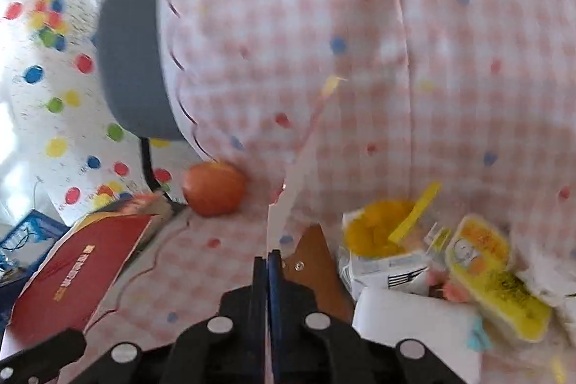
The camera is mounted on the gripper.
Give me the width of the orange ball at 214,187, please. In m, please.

around 0.081 metres

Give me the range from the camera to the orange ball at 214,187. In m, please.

around 0.368 metres

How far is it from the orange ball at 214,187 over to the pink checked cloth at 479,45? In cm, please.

around 32.9 centimetres

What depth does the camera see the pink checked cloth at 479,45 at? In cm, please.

around 19.1 centimetres

